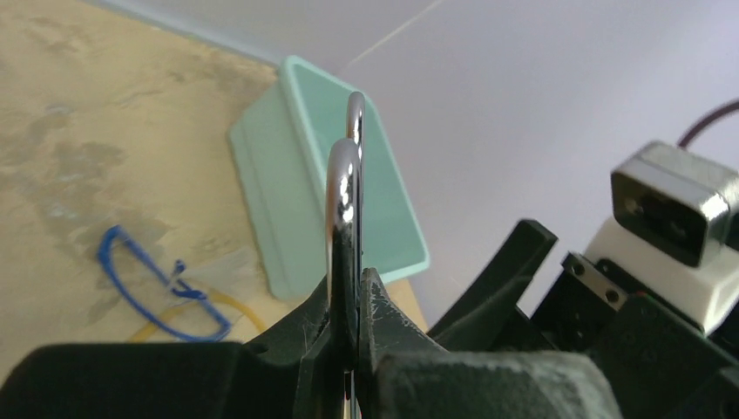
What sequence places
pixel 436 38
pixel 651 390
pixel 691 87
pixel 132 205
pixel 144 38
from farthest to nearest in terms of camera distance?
pixel 436 38 → pixel 691 87 → pixel 144 38 → pixel 132 205 → pixel 651 390

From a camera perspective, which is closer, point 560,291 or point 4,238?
point 560,291

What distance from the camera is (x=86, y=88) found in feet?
1.219

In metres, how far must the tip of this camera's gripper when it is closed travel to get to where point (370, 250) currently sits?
0.447

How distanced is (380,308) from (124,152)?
392 millimetres

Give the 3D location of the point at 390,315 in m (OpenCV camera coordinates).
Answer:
(0.004, 0.025, 0.093)

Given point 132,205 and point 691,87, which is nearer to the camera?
point 132,205

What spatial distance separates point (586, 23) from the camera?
2.043ft

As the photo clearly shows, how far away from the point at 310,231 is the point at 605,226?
0.296 m

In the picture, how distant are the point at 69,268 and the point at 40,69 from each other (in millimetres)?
192

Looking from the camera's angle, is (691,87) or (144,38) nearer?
(144,38)

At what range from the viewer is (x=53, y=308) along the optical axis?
28.5cm

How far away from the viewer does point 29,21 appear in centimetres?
35.2

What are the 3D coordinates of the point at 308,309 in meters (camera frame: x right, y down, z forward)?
(-0.017, 0.025, 0.097)

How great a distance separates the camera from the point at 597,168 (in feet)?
2.082

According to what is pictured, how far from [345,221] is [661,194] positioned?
0.132 meters

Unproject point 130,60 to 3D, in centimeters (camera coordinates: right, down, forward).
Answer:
(-28.2, -17.5, 42.6)

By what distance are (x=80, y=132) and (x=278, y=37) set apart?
1.276 feet

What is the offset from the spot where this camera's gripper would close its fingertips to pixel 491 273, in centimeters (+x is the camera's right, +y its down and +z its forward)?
(7.0, 0.7, 5.2)

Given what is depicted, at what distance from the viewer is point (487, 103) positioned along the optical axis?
0.709 metres

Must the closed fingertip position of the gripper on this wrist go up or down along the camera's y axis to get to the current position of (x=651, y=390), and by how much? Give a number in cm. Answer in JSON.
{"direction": "down", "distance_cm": 4.6}

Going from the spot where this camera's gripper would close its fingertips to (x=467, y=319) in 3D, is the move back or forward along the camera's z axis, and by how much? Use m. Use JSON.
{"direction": "forward", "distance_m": 0.044}

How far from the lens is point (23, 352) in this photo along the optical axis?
0.263 metres

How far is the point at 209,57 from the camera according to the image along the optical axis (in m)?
0.543

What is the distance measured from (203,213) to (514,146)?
542mm

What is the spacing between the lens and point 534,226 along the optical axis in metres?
0.195

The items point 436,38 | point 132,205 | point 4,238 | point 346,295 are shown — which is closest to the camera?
point 346,295
